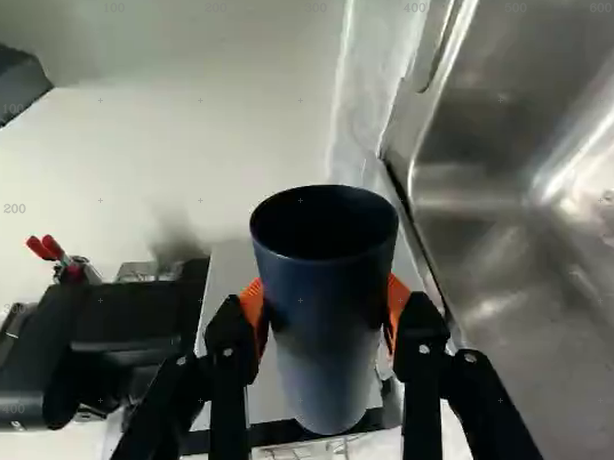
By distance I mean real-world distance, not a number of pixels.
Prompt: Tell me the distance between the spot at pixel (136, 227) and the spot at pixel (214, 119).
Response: 347 mm

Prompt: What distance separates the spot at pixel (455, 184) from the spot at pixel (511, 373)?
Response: 248 mm

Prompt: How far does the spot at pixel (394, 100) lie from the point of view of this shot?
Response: 429 mm

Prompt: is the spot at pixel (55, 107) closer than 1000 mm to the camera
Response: yes

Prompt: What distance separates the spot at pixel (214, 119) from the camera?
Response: 481 mm

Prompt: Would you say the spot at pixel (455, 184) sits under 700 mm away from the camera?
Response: yes

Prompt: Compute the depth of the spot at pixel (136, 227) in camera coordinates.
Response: 657 mm

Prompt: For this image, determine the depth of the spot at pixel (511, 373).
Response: 253 mm

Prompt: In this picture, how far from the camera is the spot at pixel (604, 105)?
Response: 286 mm

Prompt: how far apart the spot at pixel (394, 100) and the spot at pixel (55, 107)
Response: 538 mm

